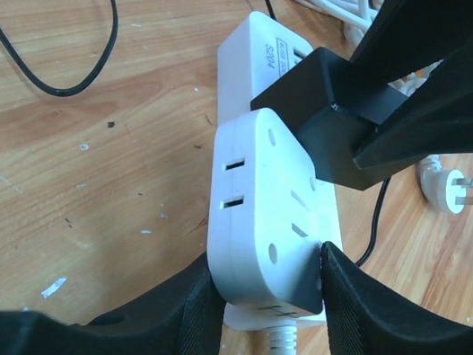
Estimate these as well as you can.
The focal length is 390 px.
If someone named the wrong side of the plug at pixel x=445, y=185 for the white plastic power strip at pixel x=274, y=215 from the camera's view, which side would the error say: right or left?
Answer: right
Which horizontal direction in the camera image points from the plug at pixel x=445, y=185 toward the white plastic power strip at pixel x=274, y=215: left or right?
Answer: left
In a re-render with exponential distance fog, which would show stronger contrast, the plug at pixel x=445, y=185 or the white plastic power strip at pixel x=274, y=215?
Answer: the white plastic power strip
